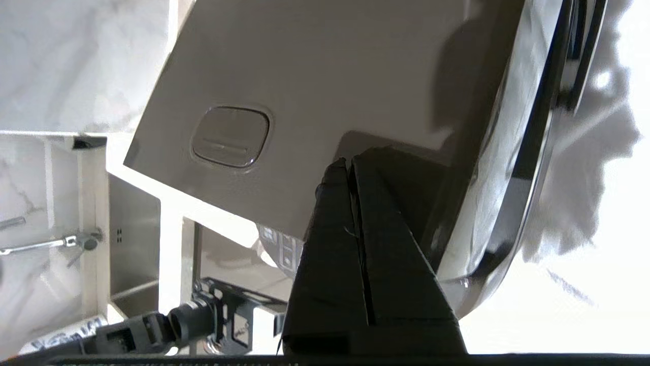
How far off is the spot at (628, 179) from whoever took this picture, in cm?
29.4 centimetres.
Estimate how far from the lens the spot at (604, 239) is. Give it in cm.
31.1 centimetres.
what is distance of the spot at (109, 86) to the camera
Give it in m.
0.648 metres.
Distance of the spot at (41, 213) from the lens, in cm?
102.7 centimetres.
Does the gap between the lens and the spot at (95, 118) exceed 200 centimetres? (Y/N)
N.
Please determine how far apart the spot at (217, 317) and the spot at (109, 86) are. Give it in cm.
51.7 centimetres.
